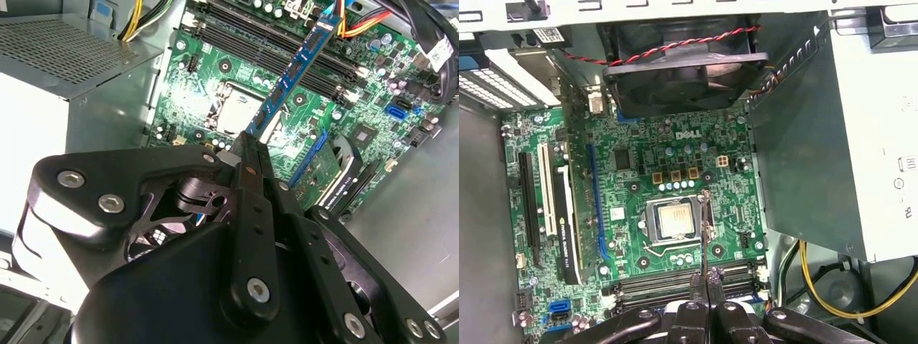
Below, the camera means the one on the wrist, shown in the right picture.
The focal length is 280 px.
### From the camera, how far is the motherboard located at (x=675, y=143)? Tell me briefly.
Depth: 0.291 m.

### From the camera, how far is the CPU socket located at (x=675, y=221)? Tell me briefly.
Close to 0.280 m.

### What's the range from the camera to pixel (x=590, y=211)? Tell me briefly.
It's roughly 0.243 m from the lens.

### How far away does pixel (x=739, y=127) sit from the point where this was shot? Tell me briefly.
Pixel (x=739, y=127) sits about 0.300 m away.

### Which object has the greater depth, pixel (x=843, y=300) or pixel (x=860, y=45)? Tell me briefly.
Pixel (x=843, y=300), it's more distant.

